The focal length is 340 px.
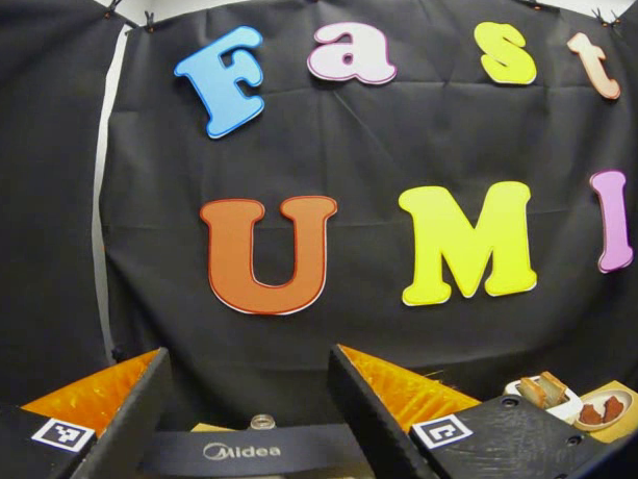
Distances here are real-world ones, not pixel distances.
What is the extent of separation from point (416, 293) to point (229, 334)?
0.420m

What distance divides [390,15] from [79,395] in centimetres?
105.3

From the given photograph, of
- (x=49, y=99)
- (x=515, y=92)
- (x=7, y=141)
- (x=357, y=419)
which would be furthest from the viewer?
(x=515, y=92)

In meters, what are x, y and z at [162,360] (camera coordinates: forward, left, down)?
(0.134, 0.069, 0.067)

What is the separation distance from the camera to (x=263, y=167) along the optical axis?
739 mm

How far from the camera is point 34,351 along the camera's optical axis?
529mm

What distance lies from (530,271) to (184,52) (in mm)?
1138

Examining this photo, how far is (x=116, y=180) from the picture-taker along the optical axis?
73.7 cm

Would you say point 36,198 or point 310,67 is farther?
point 310,67

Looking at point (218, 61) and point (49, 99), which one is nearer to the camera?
point (49, 99)

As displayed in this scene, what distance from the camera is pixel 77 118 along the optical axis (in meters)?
0.646

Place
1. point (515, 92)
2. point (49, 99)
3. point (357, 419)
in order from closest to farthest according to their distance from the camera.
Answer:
point (357, 419) → point (49, 99) → point (515, 92)

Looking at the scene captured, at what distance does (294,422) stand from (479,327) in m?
0.486

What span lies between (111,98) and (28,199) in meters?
0.439

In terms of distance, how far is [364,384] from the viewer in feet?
0.379

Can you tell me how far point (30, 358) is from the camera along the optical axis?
515mm

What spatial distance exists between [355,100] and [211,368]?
30.99 inches

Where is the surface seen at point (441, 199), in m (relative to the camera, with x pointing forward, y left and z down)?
(0.697, -0.274, -0.093)

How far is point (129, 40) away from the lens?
75.2cm

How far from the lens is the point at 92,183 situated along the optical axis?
2.304 feet

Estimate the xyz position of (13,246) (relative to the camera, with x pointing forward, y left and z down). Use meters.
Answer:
(0.510, 0.672, 0.041)

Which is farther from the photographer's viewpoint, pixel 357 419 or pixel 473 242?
pixel 473 242

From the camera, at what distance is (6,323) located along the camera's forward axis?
0.477m
